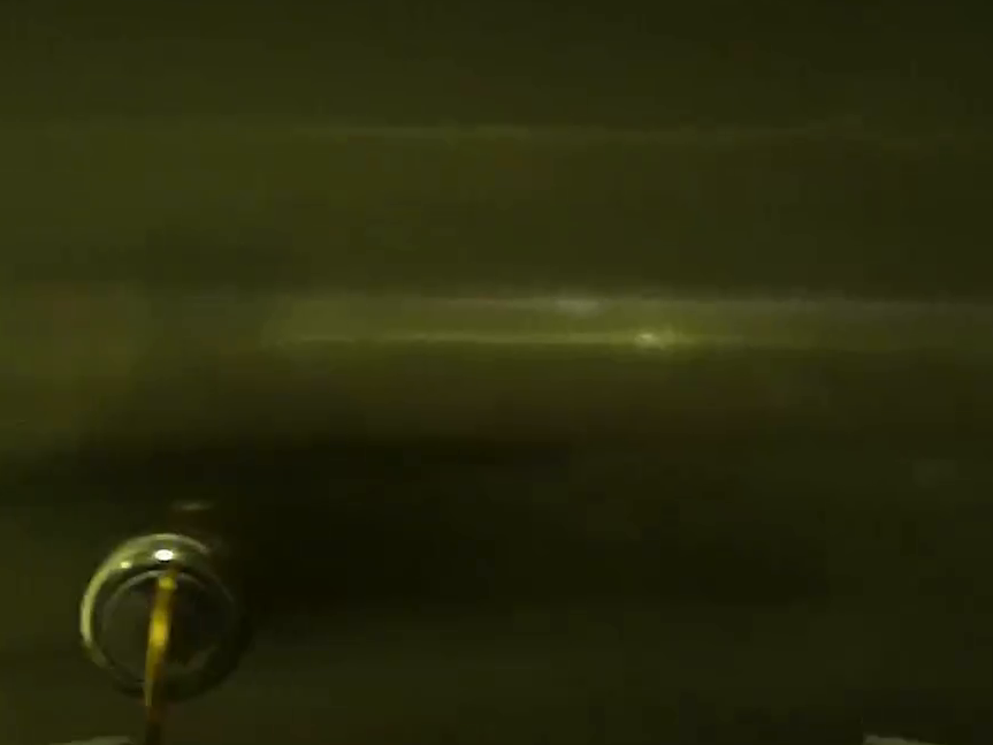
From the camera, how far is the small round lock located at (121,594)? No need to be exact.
Looks like 0.14 m.

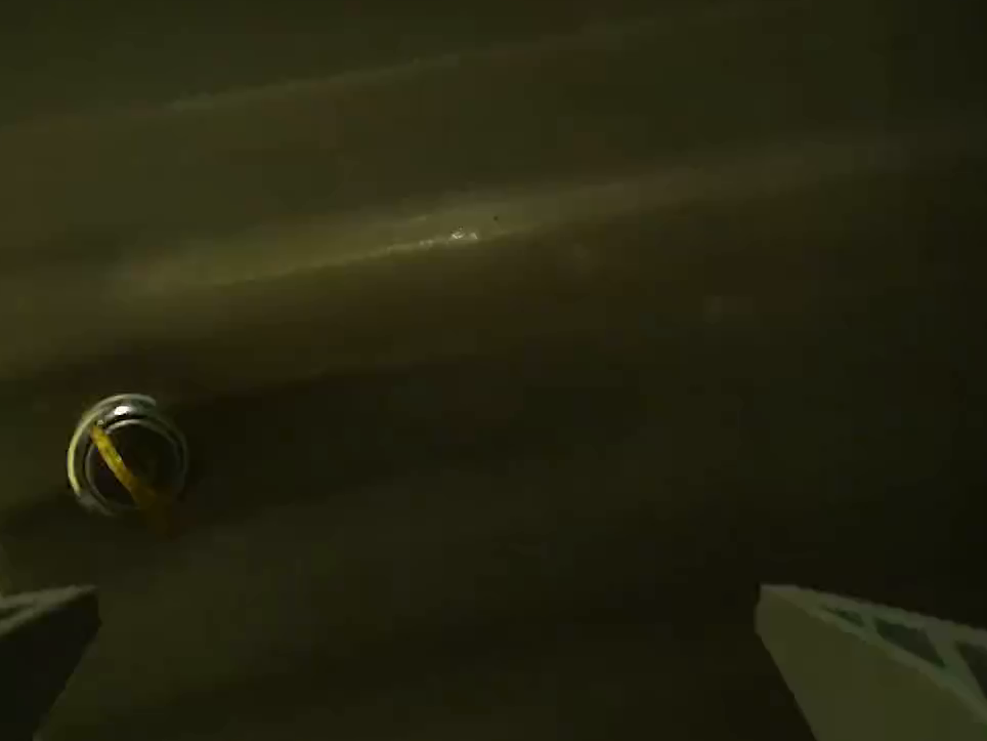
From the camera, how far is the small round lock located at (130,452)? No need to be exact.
Looks like 0.16 m.

